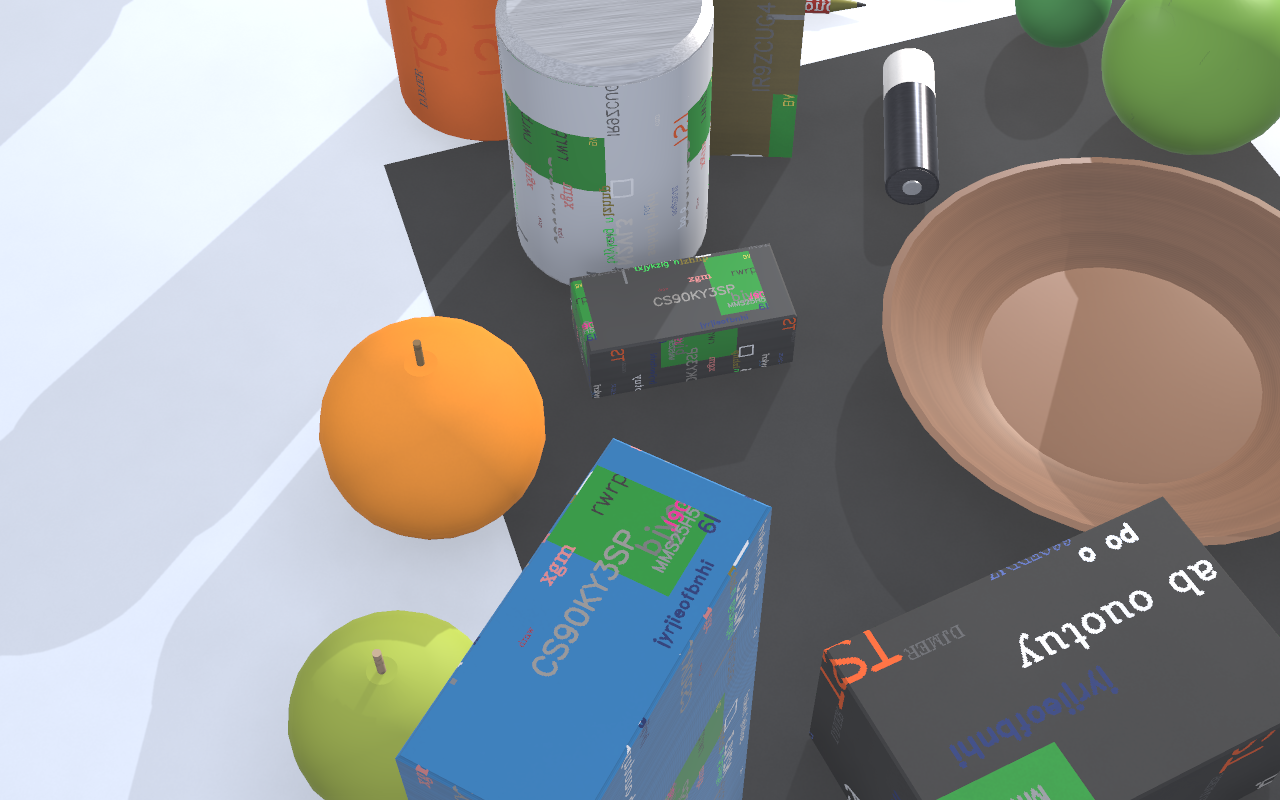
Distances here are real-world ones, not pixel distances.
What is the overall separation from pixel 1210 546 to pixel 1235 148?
0.180m

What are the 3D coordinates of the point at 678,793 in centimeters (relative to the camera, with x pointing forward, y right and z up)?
(36.4, 0.9, -9.1)

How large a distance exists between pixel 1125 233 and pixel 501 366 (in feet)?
0.837

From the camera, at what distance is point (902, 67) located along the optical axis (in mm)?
640

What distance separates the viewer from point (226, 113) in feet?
2.157

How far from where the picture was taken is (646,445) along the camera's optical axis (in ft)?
1.808

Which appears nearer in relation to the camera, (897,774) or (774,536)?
(897,774)

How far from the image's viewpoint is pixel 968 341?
0.570 meters

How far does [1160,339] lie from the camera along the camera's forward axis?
57.2cm

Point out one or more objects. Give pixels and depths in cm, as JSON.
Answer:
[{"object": "box", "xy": [682, 320], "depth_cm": 55.1}, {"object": "can", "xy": [607, 129], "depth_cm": 52.4}]

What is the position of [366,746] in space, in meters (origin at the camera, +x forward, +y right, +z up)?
(0.429, -0.075, -0.095)

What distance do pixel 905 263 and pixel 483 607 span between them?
0.197 meters

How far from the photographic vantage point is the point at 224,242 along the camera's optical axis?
24.12 inches

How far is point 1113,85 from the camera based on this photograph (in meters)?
0.615

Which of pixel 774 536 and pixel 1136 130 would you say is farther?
pixel 1136 130

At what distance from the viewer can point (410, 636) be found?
445mm

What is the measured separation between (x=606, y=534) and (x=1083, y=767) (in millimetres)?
167
